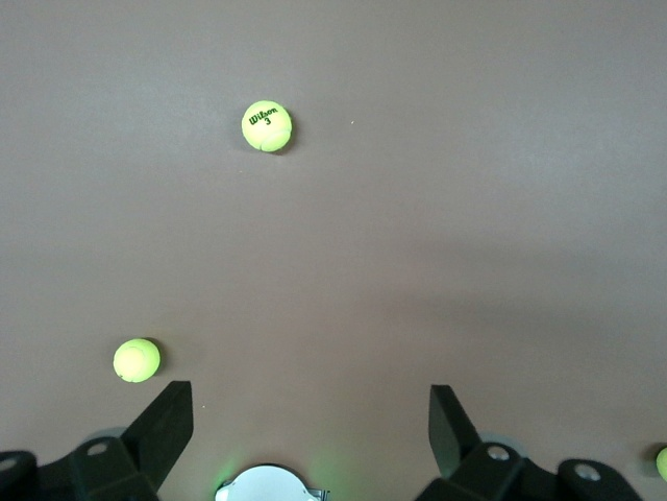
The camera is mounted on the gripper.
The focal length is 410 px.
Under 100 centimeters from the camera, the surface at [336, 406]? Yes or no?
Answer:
Yes
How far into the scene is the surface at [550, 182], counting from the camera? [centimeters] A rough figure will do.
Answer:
About 62 centimeters.
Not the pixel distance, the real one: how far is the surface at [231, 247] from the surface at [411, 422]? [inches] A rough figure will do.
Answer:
Looks like 17 inches.
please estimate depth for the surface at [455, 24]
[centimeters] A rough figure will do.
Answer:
About 57 centimeters.
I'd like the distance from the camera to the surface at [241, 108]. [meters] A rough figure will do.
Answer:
I'd estimate 0.60 meters.
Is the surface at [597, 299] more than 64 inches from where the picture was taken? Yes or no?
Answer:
No
